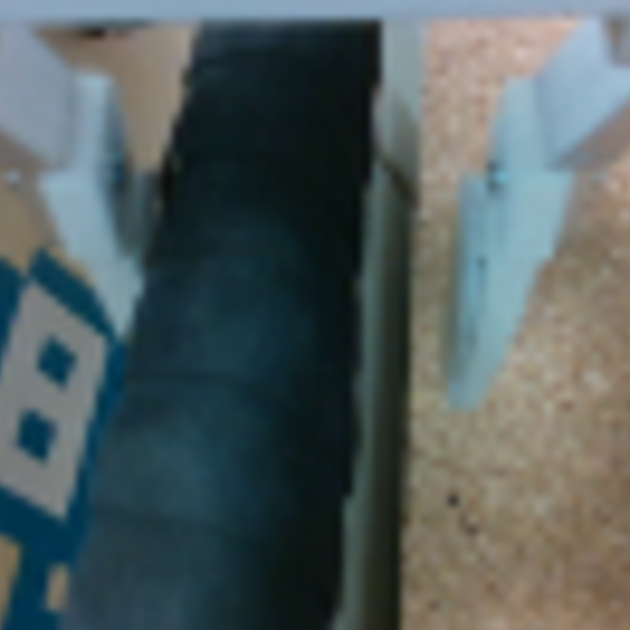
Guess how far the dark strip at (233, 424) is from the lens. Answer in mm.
Looks like 123 mm.

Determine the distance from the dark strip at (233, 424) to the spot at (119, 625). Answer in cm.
Estimated: 2.7 cm.

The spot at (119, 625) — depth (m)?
About 0.114 m.

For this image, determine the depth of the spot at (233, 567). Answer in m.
Around 0.127 m.

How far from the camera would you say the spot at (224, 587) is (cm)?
12.5 cm, roughly.

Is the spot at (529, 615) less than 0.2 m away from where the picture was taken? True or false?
false

